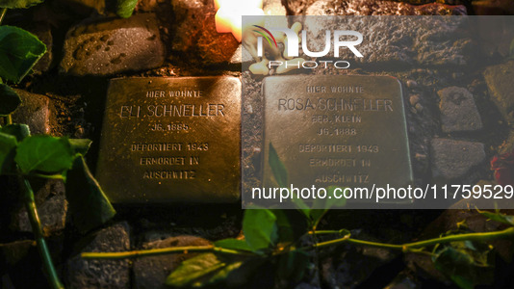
Operator: If you stretched a string from the white candle at <237, 8> straight to the plant stem at <317, 246>, how long would it be?
Robot: 0.198 m
Operator: Any idea how wide the engraved brass stone at <338, 131> is?
Robot: 0.107 m
Operator: Which one is closer up, the engraved brass stone at <338, 131> or the plant stem at <317, 246>?
Robot: the plant stem
Operator: Guess how far the white candle at <237, 8> is from the lens.
Robot: 0.359 m
